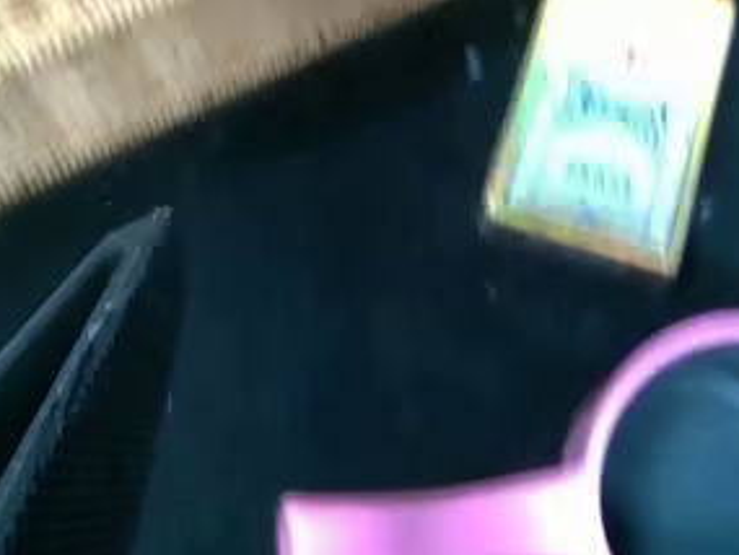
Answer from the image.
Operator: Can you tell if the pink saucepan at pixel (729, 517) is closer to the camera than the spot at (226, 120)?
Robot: Yes.
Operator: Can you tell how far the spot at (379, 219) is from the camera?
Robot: The z-distance from the camera to the spot at (379, 219) is 26.9 cm.
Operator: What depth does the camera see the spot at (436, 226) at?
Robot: The distance between the lens and the spot at (436, 226) is 26.8 cm.
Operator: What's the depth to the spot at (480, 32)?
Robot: The spot at (480, 32) lies at roughly 28.5 cm from the camera.
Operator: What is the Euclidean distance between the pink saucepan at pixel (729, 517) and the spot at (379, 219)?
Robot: The Euclidean distance from the pink saucepan at pixel (729, 517) to the spot at (379, 219) measures 14.0 cm.
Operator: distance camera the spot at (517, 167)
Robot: The depth at the spot at (517, 167) is 25.3 cm.
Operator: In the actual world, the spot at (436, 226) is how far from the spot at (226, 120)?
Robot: The 3D distance between the spot at (436, 226) and the spot at (226, 120) comes to 7.8 cm.
